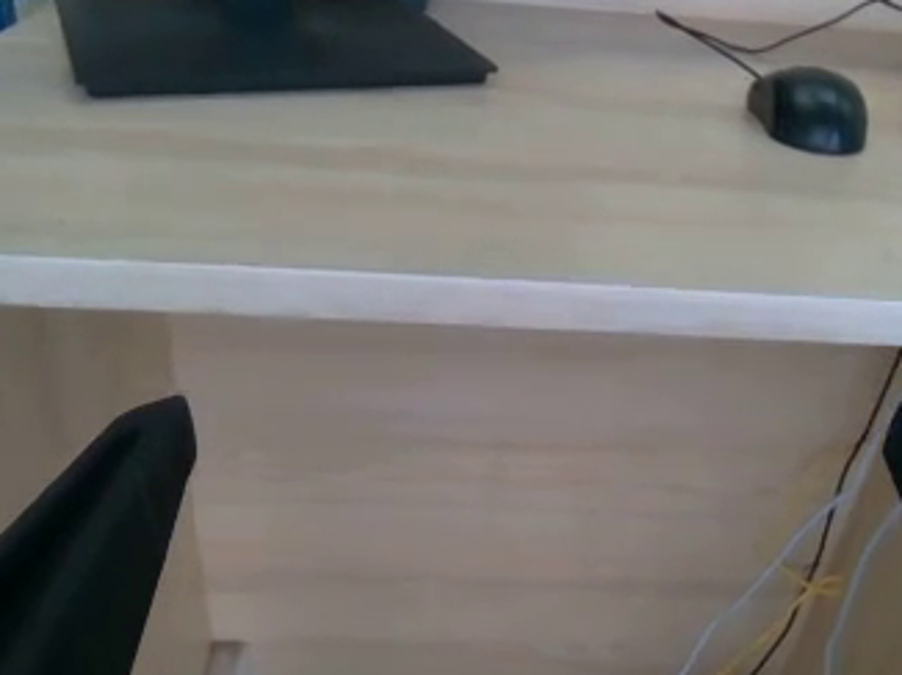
Which side should I shove the black mouse from, left or right, so it slides out of the frame across the more distant side edge?
Answer:
Right.
After mirroring the image left-to-right, is the black mouse on the right or left side?
Answer:
Left.
